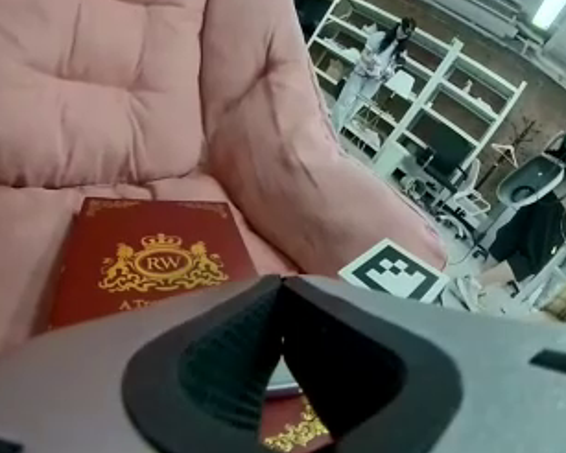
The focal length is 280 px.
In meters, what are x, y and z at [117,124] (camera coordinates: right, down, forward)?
(-0.226, -0.127, 0.323)

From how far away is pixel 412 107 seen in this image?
3.180 m

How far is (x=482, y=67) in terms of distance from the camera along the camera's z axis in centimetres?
259.6

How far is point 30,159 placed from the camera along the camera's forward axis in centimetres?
23.9

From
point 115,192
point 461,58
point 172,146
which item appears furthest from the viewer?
point 461,58

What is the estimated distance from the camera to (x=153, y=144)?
36.6 centimetres

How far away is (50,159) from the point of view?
261 millimetres

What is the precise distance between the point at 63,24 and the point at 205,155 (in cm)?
28.5

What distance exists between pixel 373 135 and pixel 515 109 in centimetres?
198.5

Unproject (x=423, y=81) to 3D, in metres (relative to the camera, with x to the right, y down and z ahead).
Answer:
(1.900, -1.820, 3.095)

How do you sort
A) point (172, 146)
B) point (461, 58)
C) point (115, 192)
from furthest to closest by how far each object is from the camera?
point (461, 58) > point (172, 146) > point (115, 192)

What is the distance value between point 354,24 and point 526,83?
2503 mm

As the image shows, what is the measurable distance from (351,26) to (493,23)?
6.540 feet

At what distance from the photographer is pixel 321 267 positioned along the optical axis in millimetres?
360

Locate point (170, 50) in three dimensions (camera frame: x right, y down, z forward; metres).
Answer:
(-0.179, -0.264, 0.352)

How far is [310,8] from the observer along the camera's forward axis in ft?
11.135

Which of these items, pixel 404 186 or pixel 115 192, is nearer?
pixel 115 192

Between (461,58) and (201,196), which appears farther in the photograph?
(461,58)

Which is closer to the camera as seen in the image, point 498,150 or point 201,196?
point 201,196

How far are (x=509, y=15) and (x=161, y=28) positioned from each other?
406.1cm

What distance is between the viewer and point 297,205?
362 millimetres

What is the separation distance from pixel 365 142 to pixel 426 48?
157.5cm

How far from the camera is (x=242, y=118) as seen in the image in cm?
40.7
